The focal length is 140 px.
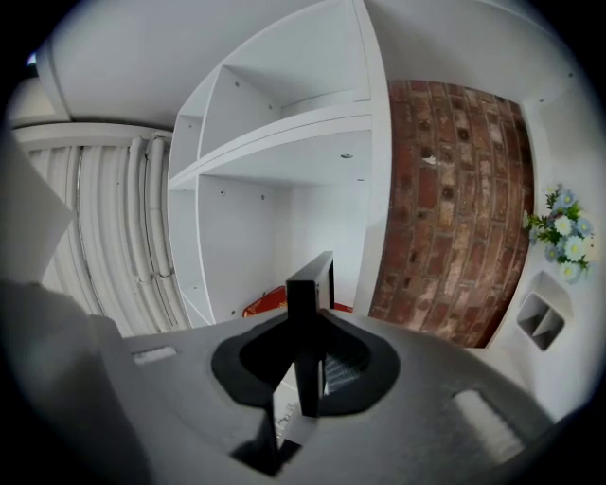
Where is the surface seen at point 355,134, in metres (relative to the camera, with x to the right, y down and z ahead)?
(0.044, -0.094, 0.108)

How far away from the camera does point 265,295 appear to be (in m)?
0.430

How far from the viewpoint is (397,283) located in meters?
0.370

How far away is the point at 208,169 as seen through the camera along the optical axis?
0.215 m

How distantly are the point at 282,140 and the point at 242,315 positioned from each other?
1.473 feet

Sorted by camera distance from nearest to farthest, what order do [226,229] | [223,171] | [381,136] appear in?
[381,136], [223,171], [226,229]

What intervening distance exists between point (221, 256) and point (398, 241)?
18.06 inches

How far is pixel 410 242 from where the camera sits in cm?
33.9

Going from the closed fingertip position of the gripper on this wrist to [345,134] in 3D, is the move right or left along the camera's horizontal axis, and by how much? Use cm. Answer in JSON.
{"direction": "right", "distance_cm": 4.2}

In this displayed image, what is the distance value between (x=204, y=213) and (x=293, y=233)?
0.248m

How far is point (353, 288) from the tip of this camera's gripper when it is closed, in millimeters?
312

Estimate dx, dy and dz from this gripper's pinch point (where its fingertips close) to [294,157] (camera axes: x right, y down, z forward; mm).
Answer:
(-8, -165, 72)

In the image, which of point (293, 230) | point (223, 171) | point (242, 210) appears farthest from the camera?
point (293, 230)

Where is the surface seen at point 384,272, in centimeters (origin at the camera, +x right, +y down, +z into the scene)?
(23.1, 9.4, 38.3)

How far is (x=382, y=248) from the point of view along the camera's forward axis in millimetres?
107

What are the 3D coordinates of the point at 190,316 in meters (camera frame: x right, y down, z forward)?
(-0.521, 0.348, 0.502)

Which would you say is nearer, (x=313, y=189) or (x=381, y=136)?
(x=381, y=136)

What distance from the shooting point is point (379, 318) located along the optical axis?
0.410 meters

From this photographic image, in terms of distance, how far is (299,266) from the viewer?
1.460 feet

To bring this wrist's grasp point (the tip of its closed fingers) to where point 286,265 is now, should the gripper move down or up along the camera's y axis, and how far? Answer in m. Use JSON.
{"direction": "down", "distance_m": 0.031}

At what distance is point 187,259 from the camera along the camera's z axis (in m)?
0.482

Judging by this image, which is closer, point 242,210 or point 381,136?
point 381,136

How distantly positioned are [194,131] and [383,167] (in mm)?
687

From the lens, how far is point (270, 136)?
5.54 inches

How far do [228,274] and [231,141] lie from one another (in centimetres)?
29.7

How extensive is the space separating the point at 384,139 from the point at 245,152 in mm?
163

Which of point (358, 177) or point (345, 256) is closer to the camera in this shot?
point (358, 177)
